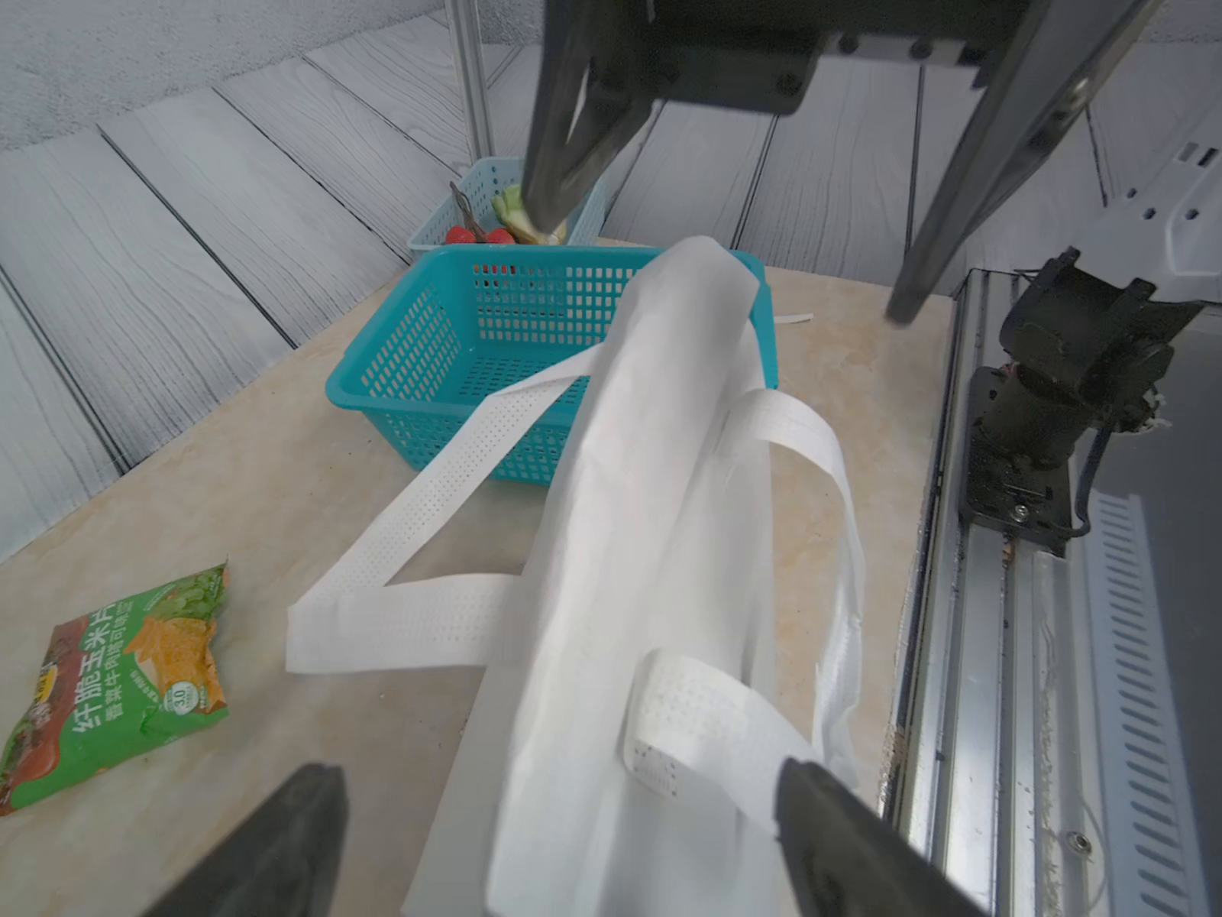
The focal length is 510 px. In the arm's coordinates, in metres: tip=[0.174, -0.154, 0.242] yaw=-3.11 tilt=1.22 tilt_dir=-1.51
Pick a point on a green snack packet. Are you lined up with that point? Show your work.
Green snack packet: at (125, 692)
Where the gripper would land, going straight down: below the picture
Error right in the picture ≈ -0.284 m
Error up in the picture ≈ 0.107 m
Picture right, in the arm's axes = (cos(yaw), sin(yaw)) = (cos(-3.11), sin(-3.11)) = (-1.000, -0.032)
Picture up, in the arm's axes = (-sin(yaw), cos(yaw)) = (0.032, -1.000)
Move = error right · picture right + error up · picture up = -0.284 · (-1.000, -0.032) + 0.107 · (0.032, -1.000) = (0.287, -0.098) m
Goal = tip + move = (0.174, -0.154) + (0.287, -0.098) = (0.461, -0.252) m
Distance to move = √(0.287² + (-0.098)²) = 0.303 m
Lined up (within 0.02 m)? 0.303 ≥ 0.02, so no
